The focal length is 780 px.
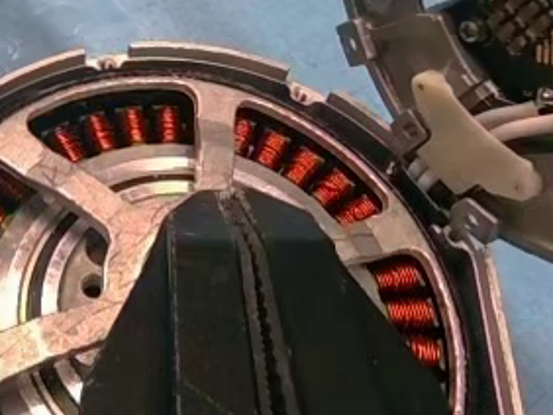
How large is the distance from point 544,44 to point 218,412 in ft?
0.24

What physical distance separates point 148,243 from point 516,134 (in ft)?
0.18

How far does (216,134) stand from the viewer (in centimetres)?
12.7

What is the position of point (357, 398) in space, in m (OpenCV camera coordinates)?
(0.006, 0.015, 0.067)

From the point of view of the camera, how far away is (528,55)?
11.3 centimetres

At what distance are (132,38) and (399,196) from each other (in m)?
0.08

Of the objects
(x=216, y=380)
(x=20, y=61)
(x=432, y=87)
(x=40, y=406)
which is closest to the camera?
(x=216, y=380)

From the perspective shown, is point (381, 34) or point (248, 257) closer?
point (248, 257)

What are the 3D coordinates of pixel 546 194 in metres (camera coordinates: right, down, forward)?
(0.037, -0.002, 0.116)

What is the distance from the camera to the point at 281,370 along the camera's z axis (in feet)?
0.22

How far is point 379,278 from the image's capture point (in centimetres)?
12.7

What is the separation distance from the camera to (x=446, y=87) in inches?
4.71

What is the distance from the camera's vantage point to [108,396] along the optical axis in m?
0.07

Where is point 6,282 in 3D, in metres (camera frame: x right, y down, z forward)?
(-0.039, 0.011, 0.110)

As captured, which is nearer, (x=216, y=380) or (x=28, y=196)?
(x=216, y=380)

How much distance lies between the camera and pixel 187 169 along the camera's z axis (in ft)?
0.41

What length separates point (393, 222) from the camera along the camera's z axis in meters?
0.13

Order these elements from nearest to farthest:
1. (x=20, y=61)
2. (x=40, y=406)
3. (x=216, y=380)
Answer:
(x=216, y=380)
(x=40, y=406)
(x=20, y=61)

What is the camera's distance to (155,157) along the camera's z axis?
12.7 centimetres

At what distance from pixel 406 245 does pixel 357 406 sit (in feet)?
0.20

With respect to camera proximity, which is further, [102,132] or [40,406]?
[102,132]

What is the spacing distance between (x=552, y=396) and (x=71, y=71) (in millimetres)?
106
